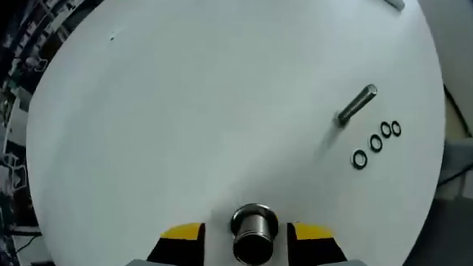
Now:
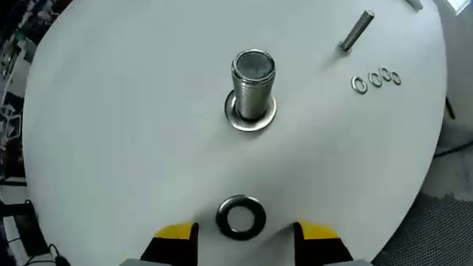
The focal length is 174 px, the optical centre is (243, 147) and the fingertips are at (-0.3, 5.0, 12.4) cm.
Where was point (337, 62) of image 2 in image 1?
[337, 138]
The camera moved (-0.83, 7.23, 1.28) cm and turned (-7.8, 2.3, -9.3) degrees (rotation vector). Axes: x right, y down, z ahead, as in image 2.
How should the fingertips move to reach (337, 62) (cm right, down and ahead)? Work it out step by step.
Match in image 1: (337, 138)
Lens distortion: too large to triangulate
Depth by eye ≈ 14.3 cm
Right of the camera ≈ 9.6 cm
Down from the camera ≈ -8.7 cm
From the fingertips = (right, down, depth) - fingertips = (9.6, -8.7, 14.3) - (-0.3, 5.0, 12.4) = (9.9, -13.7, 1.9) cm
Would closing now pinch that exact spot? no
